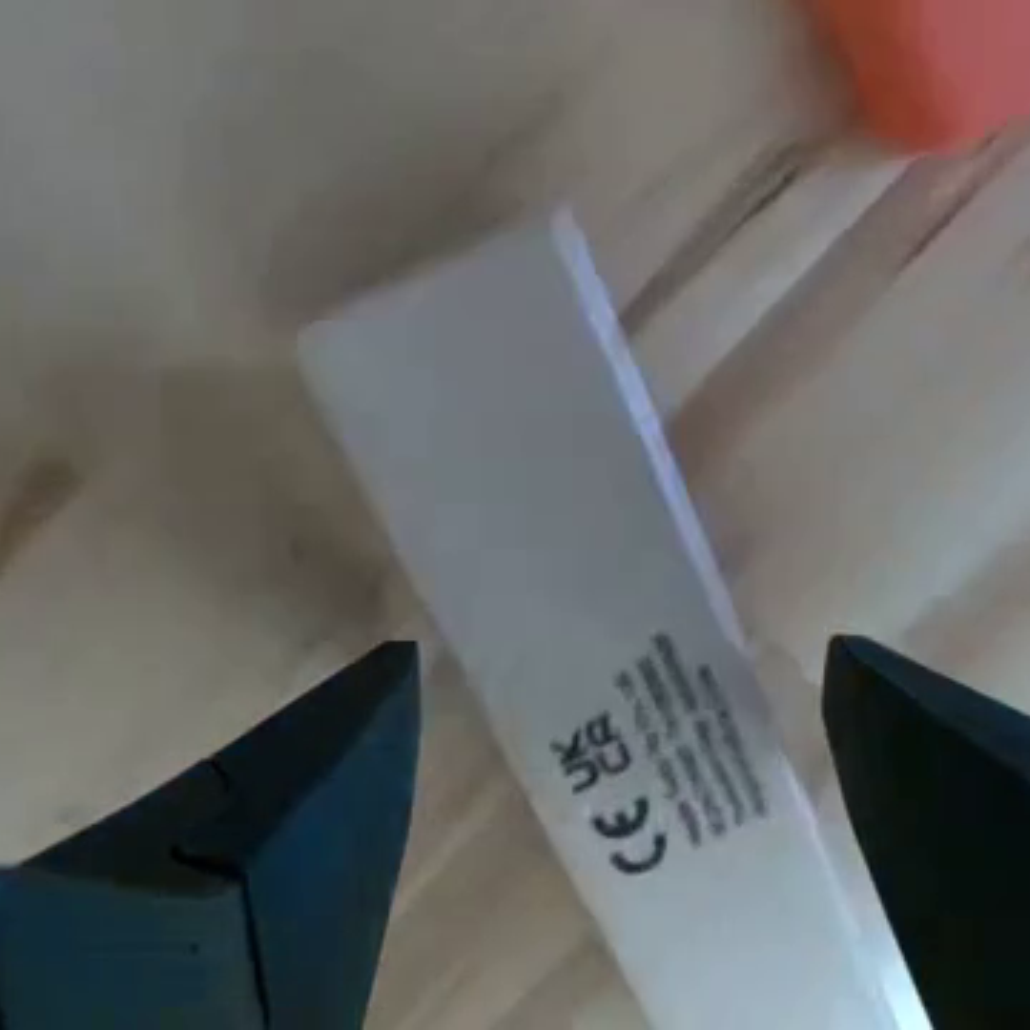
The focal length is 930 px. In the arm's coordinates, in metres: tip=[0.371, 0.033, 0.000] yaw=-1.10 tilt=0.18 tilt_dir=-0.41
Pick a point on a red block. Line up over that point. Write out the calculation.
Red block: pixel (985, 58)
Where the gripper would land: (631, 675)
Gap right in the image ≈ 0.031 m
Gap up in the image ≈ 0.066 m
Image right, in the arm's axes = (cos(yaw), sin(yaw)) = (cos(-1.10), sin(-1.10)) = (0.454, -0.891)
Image up, in the arm's axes = (-sin(yaw), cos(yaw)) = (0.891, 0.454)
Move = gap right * image right + gap up * image up = 0.031 * (0.454, -0.891) + 0.066 * (0.891, 0.454) = (0.073, 0.002) m
Target = tip + move = (0.371, 0.033) + (0.073, 0.002) = (0.444, 0.035) m
Distance to move = sqrt(0.073^2 + 0.002^2) = 0.073 m
Lined up to begin with (within 0.02 m)? 0.073 >= 0.02, so no
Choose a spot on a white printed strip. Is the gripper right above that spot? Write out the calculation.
White printed strip: pixel (596, 573)
Where the gripper would land: (631, 675)
Gap right in the image ≈ -0.005 m
Gap up in the image ≈ 0.014 m
Image right, in the arm's axes = (cos(yaw), sin(yaw)) = (cos(-1.10), sin(-1.10)) = (0.454, -0.891)
Image up, in the arm's axes = (-sin(yaw), cos(yaw)) = (0.891, 0.454)
Move = gap right * image right + gap up * image up = -0.005 * (0.454, -0.891) + 0.014 * (0.891, 0.454) = (0.010, 0.011) m
Target = tip + move = (0.371, 0.033) + (0.010, 0.011) = (0.381, 0.044) m
Distance to move = sqrt(0.010^2 + 0.011^2) = 0.015 m
Lined up (within 0.02 m)? 0.015 < 0.02, so yes
